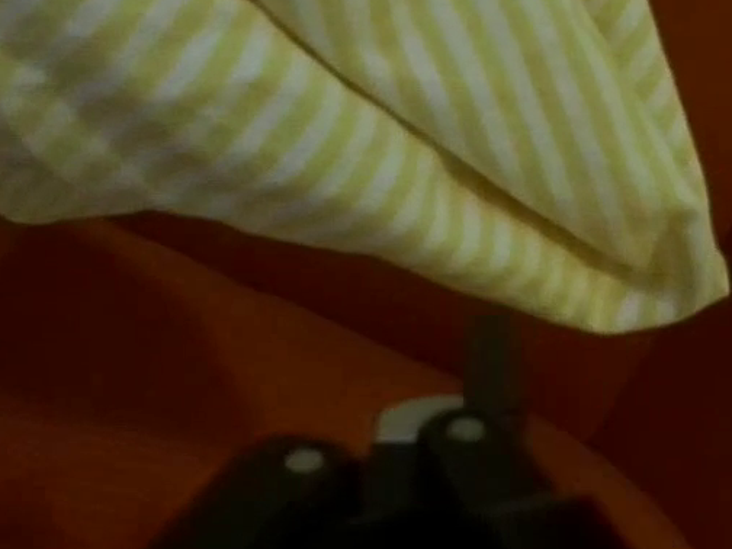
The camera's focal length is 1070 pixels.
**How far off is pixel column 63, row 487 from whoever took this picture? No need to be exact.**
29 cm

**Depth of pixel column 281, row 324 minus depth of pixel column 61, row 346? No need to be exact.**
15 cm

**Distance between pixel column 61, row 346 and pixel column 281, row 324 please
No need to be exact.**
16 cm

